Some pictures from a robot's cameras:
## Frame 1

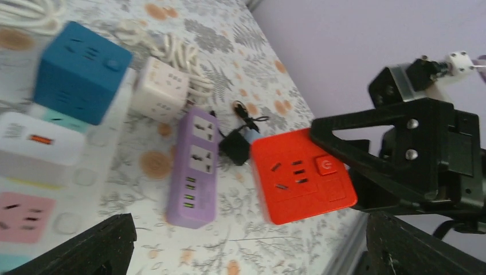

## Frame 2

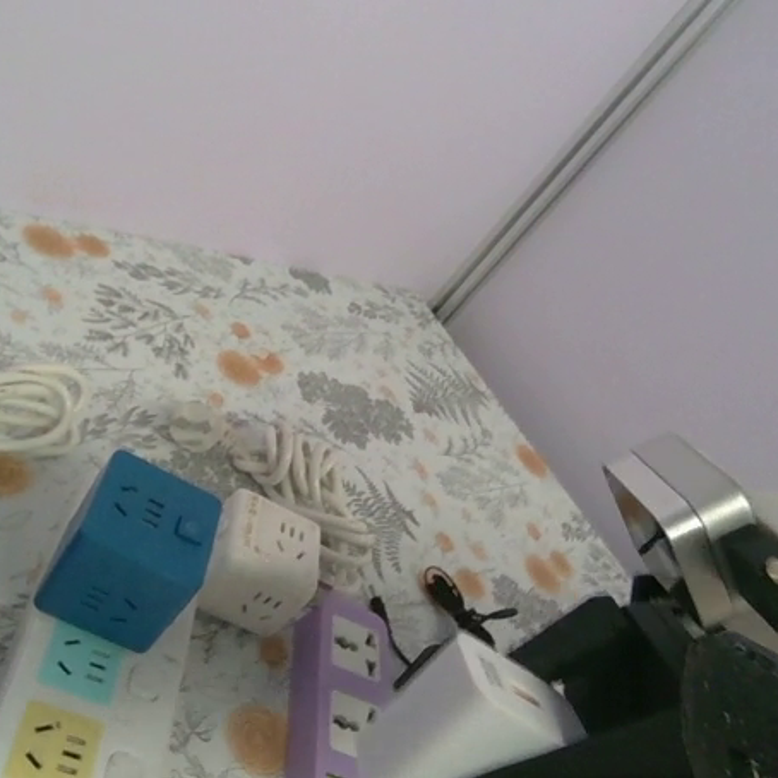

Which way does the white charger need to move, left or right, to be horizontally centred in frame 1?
right
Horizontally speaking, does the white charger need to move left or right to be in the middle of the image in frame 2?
right
